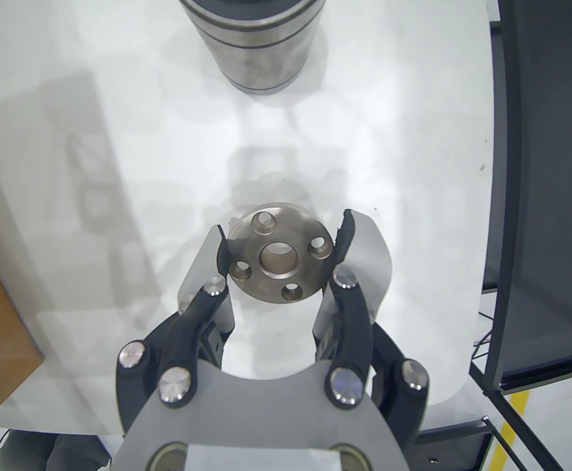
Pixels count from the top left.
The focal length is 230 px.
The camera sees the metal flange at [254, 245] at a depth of 10.6 cm.
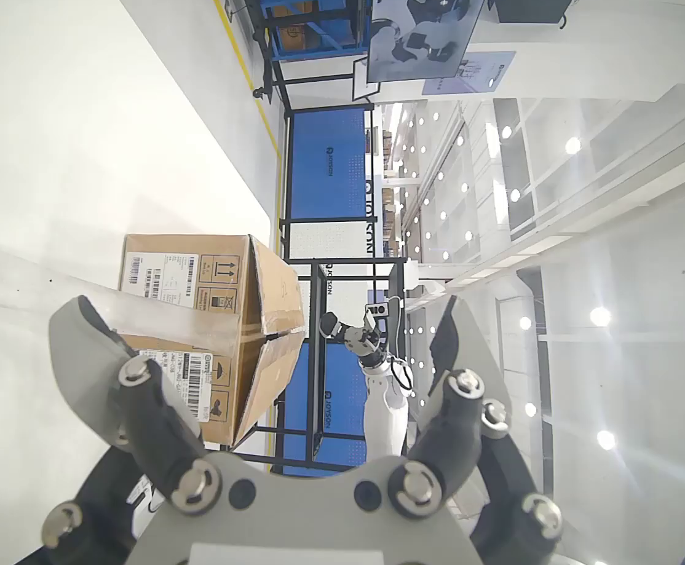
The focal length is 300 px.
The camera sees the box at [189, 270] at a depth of 33.1 cm.
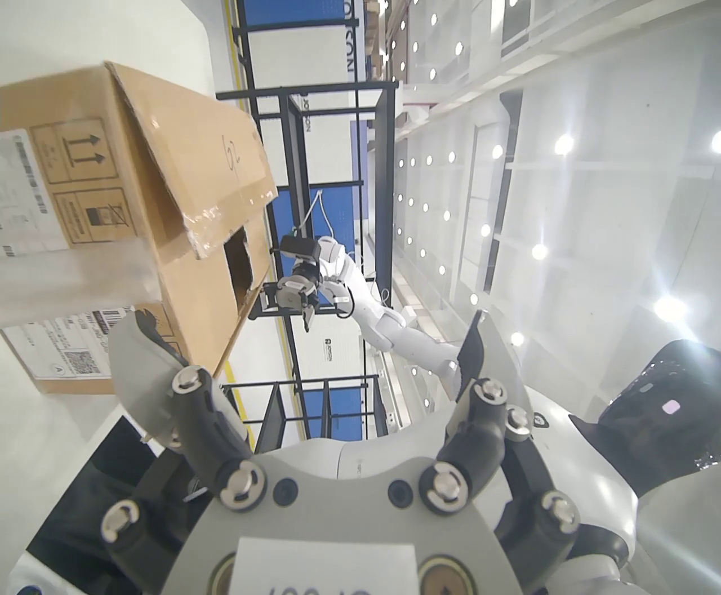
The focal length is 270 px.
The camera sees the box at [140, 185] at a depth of 16.3 cm.
